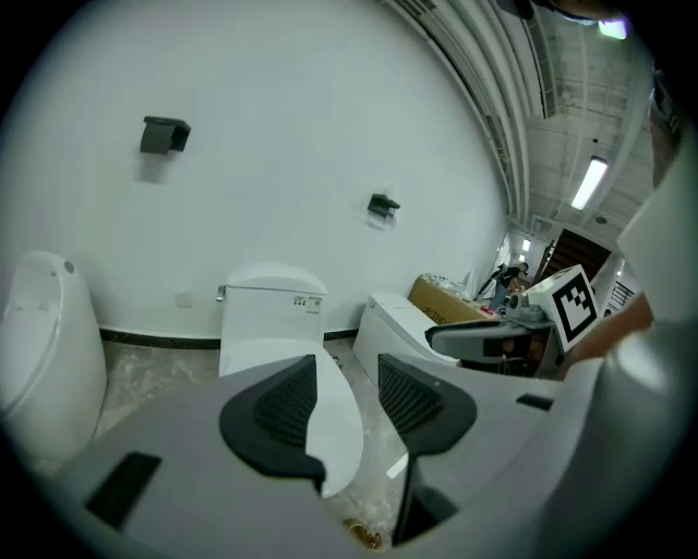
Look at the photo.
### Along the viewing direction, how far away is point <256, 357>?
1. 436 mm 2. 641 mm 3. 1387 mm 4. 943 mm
1

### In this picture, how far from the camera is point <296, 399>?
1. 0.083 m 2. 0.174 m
1

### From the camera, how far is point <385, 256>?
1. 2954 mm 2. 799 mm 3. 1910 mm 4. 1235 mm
4

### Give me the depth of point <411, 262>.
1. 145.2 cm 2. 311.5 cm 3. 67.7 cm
1

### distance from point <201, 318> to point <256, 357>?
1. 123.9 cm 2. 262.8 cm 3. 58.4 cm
3

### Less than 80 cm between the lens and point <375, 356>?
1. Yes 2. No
2

